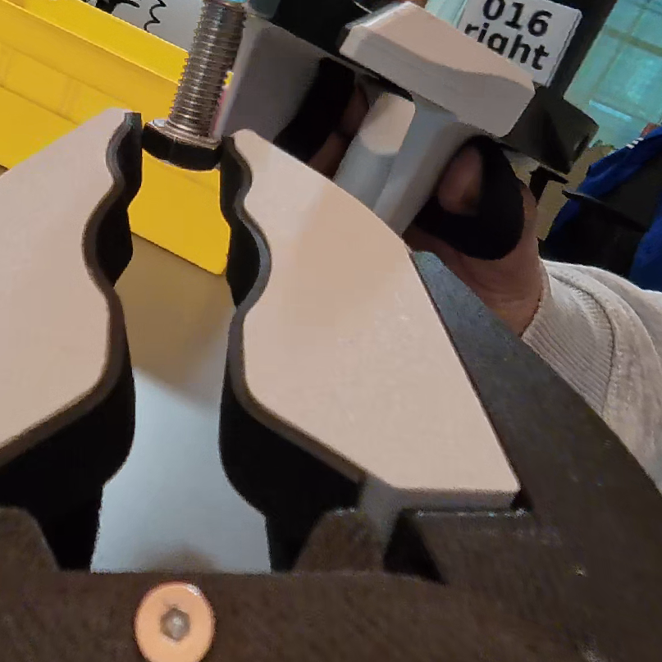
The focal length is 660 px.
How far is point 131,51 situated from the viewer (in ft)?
1.696

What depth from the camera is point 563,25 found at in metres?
0.235

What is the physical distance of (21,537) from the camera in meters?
0.060

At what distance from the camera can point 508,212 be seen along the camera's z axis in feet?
0.630

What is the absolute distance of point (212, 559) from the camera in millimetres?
232
